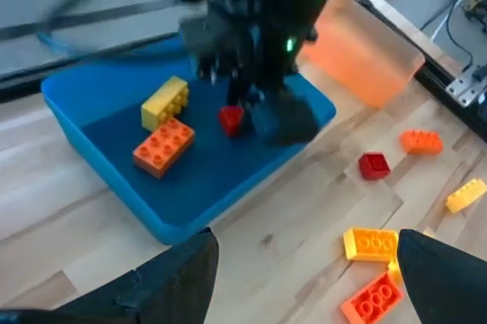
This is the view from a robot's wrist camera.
From the camera's view, which way would the yellow brick near column 164, row 97 have to be slid to move it toward the gripper, left or right?
=> right
Suppose the planner mirrors the frame horizontally. Which side, left or right, holds the orange brick near column 163, row 147?
=> right
